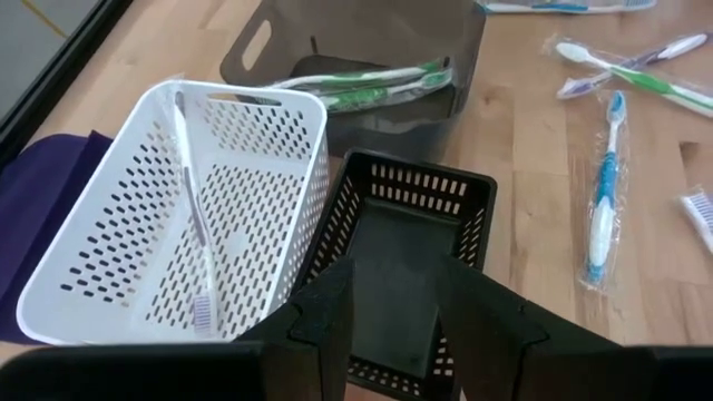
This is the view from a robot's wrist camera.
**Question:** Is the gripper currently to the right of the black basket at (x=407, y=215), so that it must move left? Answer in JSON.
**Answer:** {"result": false}

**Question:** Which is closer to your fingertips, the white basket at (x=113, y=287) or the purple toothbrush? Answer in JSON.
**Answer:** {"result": "white basket"}

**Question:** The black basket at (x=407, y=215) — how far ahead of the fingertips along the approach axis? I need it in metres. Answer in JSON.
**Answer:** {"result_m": 0.18}

